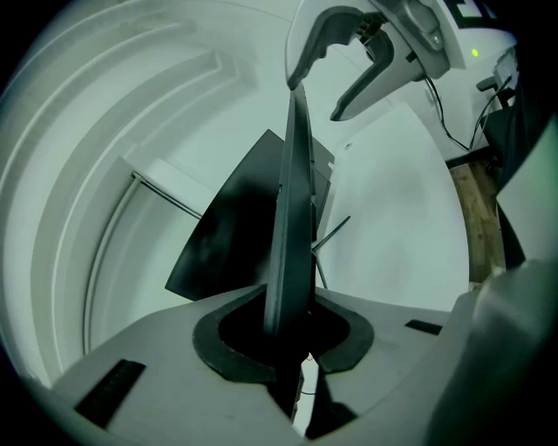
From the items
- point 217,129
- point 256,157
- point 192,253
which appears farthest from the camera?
point 217,129

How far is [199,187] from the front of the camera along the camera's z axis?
514mm

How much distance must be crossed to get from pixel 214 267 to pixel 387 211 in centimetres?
57.0

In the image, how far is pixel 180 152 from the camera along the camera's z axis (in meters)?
0.528

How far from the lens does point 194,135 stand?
22.32 inches

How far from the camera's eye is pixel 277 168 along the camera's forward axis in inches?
18.14

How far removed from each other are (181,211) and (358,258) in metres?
0.850

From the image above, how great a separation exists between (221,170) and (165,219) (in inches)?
15.93

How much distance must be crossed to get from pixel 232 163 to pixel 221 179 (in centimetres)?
11.0

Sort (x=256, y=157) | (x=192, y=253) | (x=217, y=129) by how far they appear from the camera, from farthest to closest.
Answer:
(x=217, y=129), (x=256, y=157), (x=192, y=253)

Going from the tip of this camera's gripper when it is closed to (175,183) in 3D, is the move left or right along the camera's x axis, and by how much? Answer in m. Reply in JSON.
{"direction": "left", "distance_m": 0.454}

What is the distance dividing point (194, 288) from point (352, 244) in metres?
0.533

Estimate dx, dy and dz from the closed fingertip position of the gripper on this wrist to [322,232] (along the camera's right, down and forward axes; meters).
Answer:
(0.202, -0.006, 0.514)

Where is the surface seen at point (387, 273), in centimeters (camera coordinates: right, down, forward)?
(30.5, 14.6, 29.4)

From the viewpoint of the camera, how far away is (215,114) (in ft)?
2.059

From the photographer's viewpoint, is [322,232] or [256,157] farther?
[322,232]

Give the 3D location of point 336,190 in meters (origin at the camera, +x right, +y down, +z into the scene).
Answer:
(0.324, -0.183, 0.702)

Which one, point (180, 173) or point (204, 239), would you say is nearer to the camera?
point (204, 239)

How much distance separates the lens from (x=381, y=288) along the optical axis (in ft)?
0.949

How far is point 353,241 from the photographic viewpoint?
1.510ft

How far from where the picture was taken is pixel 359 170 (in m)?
0.586

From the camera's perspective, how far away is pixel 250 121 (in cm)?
71.0

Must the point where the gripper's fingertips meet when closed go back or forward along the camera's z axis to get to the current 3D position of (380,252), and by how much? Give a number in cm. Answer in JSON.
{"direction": "forward", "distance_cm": 23.6}

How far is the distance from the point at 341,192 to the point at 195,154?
2.561 feet

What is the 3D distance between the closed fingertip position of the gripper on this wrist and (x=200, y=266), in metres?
0.293

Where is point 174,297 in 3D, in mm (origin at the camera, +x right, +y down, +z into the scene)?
(-526, 380, 506)

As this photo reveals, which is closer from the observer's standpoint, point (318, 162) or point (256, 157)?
point (256, 157)
